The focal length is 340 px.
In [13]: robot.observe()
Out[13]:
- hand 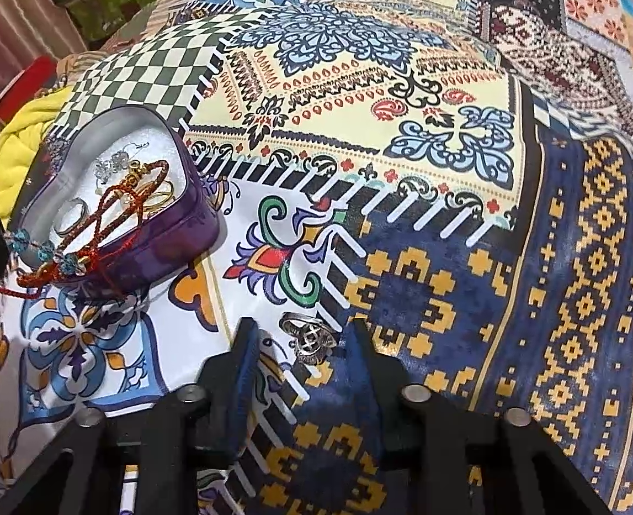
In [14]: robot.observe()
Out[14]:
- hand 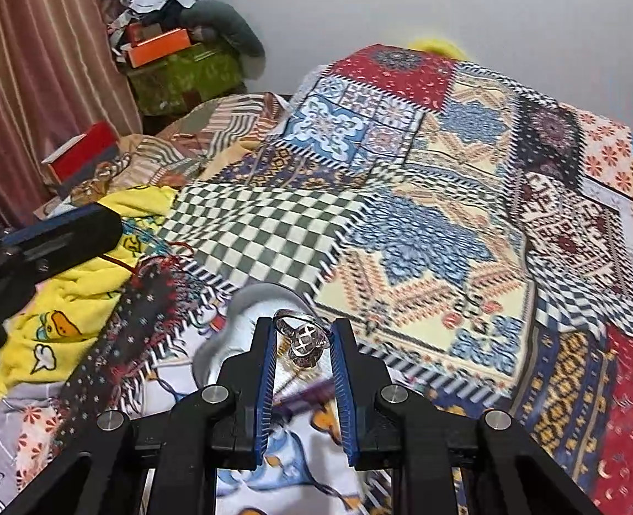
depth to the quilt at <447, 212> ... 35.1 cm
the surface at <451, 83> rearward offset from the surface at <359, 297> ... 32.1 cm
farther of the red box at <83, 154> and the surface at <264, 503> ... the red box at <83, 154>
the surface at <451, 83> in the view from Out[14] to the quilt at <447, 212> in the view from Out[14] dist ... 40.2 cm
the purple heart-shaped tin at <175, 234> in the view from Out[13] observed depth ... 12.9 cm
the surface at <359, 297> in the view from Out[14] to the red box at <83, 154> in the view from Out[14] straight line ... 116.6 cm
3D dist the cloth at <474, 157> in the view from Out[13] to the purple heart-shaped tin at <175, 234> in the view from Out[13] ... 12.2 cm
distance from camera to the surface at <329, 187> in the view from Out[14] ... 48.6 cm
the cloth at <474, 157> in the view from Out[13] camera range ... 11.8 cm
